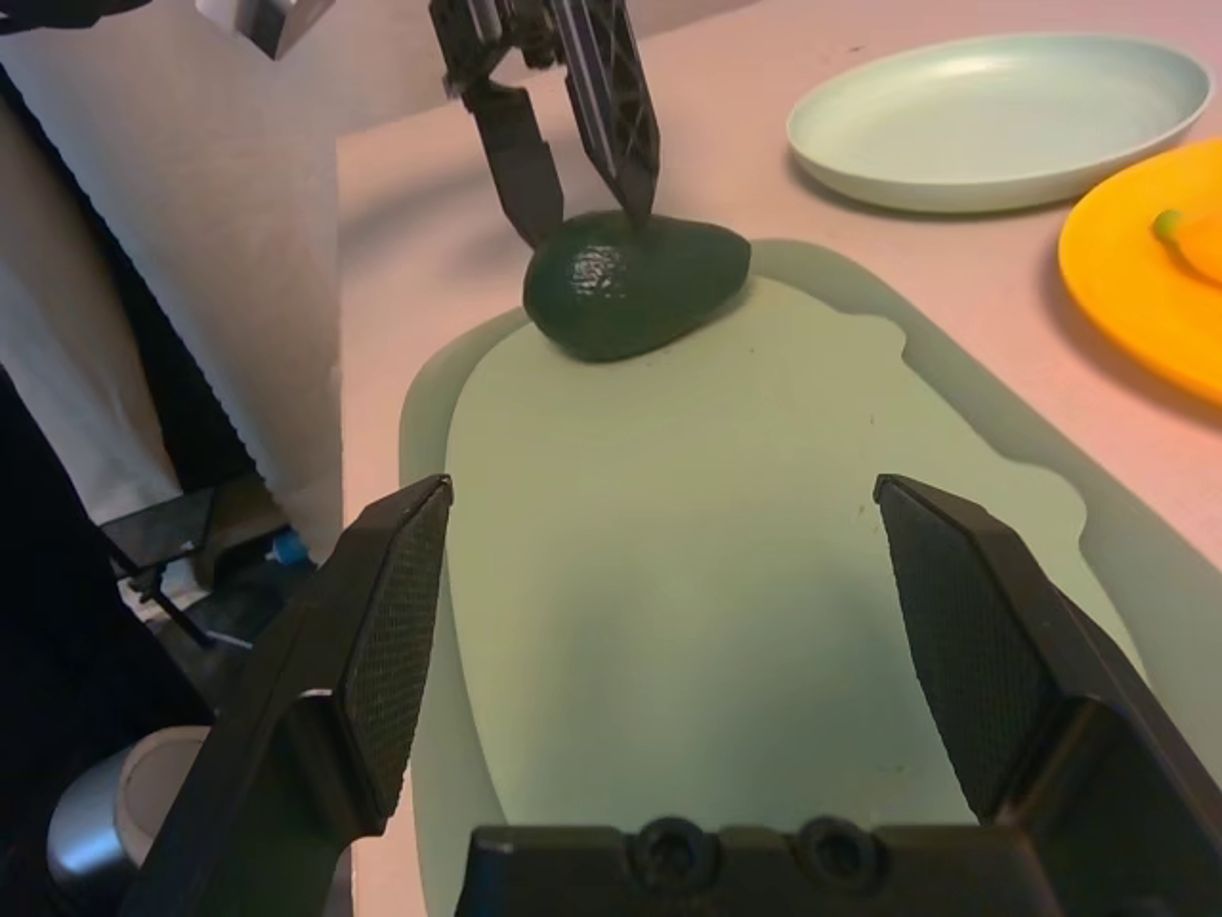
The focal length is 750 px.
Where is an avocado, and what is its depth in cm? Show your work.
Pixel: (617, 291)
Edges: (526, 286), (741, 286)
Size in the image = 741 - 526 = 215 px
Physical size ≈ 9.2 cm
Distance from the camera = focal length · physical size / size in the image = 750 · 9.2 / 215 = 32.1 cm
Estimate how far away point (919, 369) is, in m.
0.285
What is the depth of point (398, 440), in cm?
32.6
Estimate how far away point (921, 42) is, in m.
0.536
